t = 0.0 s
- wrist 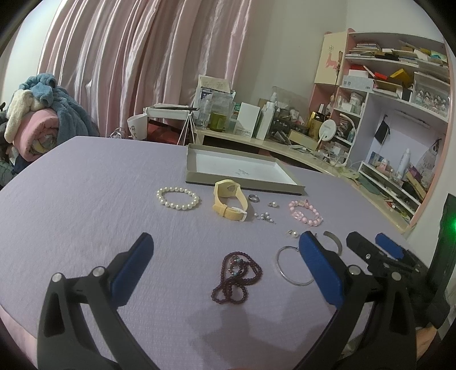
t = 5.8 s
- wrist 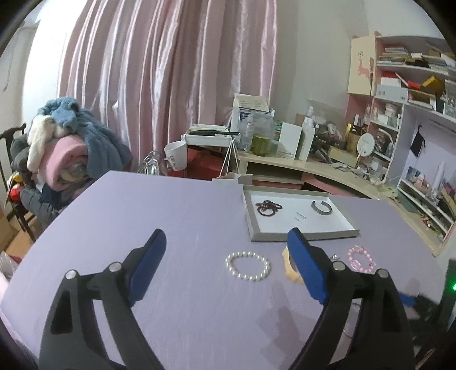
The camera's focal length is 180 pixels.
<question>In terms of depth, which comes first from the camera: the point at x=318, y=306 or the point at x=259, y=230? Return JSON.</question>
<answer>{"answer": "point at x=318, y=306"}</answer>
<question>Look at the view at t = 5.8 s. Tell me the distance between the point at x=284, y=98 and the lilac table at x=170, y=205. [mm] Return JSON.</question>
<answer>{"answer_mm": 1062}</answer>
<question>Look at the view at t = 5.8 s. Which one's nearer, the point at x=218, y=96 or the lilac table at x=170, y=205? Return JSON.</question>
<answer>{"answer": "lilac table at x=170, y=205"}</answer>
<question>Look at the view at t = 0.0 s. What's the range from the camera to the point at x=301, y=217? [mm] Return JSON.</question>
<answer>{"answer_mm": 326}</answer>
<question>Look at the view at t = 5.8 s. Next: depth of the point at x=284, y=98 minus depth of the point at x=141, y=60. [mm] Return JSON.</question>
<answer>{"answer_mm": 271}</answer>
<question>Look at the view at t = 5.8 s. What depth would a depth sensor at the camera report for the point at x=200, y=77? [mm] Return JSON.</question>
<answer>{"answer_mm": 886}</answer>
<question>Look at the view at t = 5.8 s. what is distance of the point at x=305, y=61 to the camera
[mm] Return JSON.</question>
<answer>{"answer_mm": 926}</answer>
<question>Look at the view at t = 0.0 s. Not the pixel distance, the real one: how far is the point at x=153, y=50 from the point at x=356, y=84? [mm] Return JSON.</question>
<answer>{"answer_mm": 1360}</answer>
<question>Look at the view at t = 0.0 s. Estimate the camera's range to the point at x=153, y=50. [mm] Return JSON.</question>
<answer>{"answer_mm": 804}</answer>
